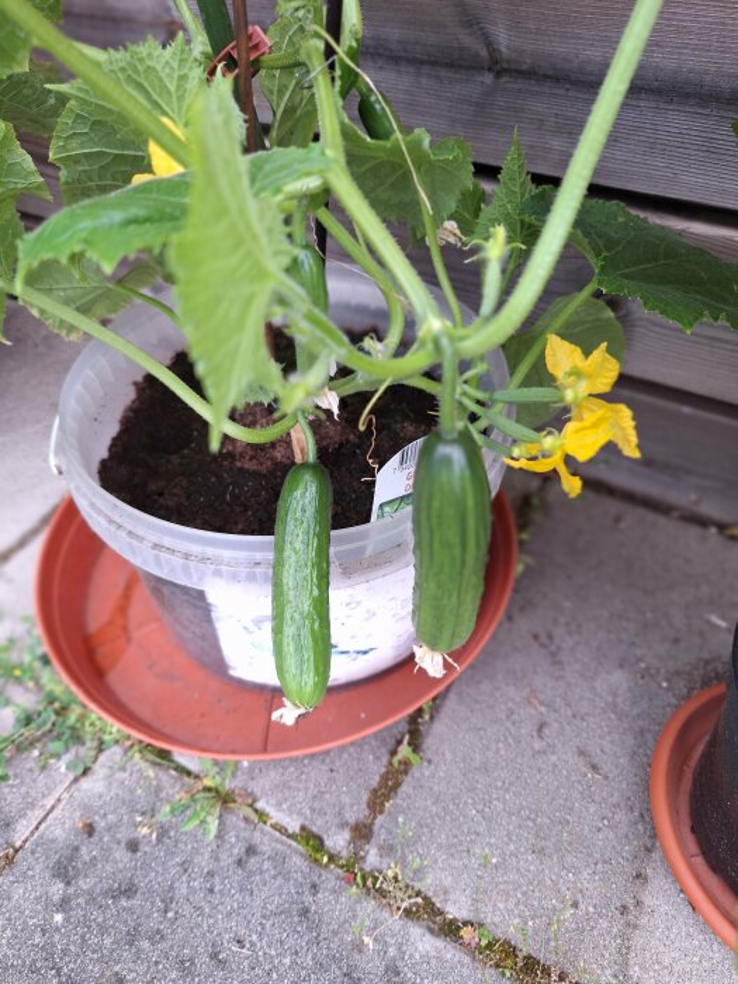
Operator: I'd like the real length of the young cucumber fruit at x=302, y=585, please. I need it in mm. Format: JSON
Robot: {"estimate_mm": 118}
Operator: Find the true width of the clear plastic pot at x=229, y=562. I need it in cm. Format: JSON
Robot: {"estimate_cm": 24.4}
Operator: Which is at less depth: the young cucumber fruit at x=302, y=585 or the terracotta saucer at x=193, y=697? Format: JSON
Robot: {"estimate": "young cucumber fruit"}
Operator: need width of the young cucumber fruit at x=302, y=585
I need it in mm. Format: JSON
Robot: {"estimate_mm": 27}
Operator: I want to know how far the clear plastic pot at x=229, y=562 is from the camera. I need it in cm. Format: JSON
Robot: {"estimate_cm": 68.4}
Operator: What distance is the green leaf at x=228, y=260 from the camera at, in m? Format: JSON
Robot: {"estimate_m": 0.496}
